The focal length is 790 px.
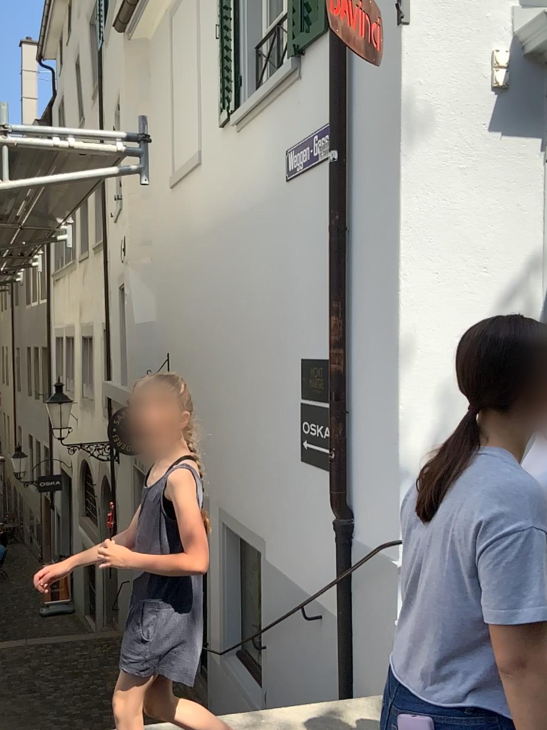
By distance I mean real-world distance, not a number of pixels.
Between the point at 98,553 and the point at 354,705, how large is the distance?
1461 millimetres

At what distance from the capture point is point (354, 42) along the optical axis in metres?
4.11

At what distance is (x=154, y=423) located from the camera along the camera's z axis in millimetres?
2316

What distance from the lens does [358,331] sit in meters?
4.39

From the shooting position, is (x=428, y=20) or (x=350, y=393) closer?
(x=428, y=20)

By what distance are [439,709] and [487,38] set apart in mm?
3658

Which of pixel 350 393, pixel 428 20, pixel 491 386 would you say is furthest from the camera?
pixel 350 393

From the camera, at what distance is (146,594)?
2314 millimetres

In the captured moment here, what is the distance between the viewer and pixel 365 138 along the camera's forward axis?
4286 mm

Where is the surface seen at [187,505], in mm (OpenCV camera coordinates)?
(-251, 412, 2313)

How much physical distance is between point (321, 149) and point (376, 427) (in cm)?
179

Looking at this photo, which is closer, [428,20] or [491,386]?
[491,386]

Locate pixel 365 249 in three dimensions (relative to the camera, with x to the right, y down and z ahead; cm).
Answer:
(50, -63, 433)

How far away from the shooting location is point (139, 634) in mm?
2327

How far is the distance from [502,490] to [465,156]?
3104mm

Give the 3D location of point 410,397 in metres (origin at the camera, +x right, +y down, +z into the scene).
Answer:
(0.71, 0.17, 4.16)

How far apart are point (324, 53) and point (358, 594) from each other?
323 centimetres

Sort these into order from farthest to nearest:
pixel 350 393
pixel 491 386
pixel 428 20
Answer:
pixel 350 393 > pixel 428 20 > pixel 491 386

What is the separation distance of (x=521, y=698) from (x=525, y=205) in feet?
10.9

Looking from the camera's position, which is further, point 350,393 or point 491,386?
point 350,393

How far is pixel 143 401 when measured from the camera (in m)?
2.32

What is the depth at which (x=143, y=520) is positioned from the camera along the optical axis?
2339 mm

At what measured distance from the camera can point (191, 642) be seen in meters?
2.33
